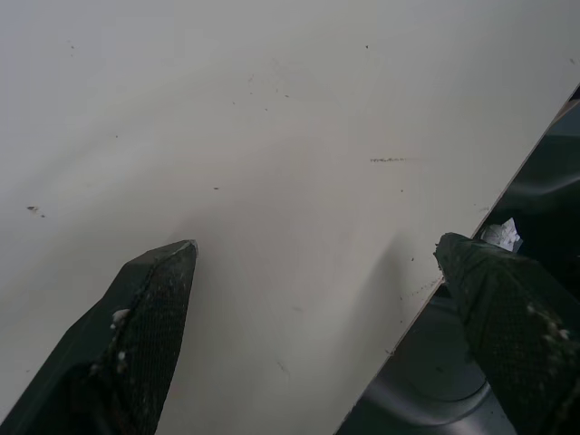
Distance from camera to the surface at 407,170: does it exceed 0.2 m?
[1] Yes
[2] No
[2]
distance camera the surface at 138,160
[1] 0.051 m
[2] 0.108 m
[2]
What's nearer the camera in this picture, the surface at 164,276 or the surface at 120,137?
[1] the surface at 164,276
[2] the surface at 120,137
[1]
The surface at 321,210 — depth?
[1] 0.032 m
[2] 0.062 m
[3] 0.238 m
[4] 0.122 m
[4]
I'd like the distance from the camera to the surface at 409,160.
[1] 0.235 m
[2] 0.138 m
[3] 0.400 m
[2]
is the surface at 83,232 further away than 0.2 m from cam
[1] No
[2] Yes
[1]
How far is the surface at 120,137 away from the surface at 164,276?
[1] 0.035 m
[2] 0.055 m
[2]
